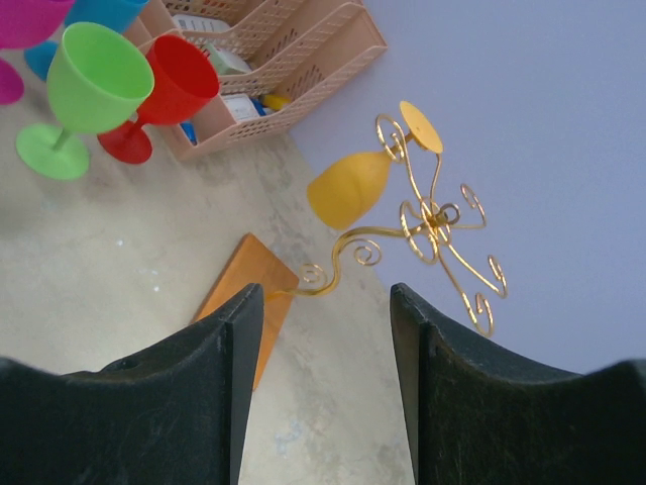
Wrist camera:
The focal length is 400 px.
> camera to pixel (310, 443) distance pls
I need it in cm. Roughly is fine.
Around 59 centimeters
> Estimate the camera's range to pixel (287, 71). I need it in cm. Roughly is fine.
Around 76 centimeters
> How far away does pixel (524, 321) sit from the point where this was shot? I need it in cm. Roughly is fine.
Around 81 centimeters
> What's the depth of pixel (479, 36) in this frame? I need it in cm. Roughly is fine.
Around 65 centimeters
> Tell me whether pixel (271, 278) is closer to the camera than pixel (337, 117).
Yep
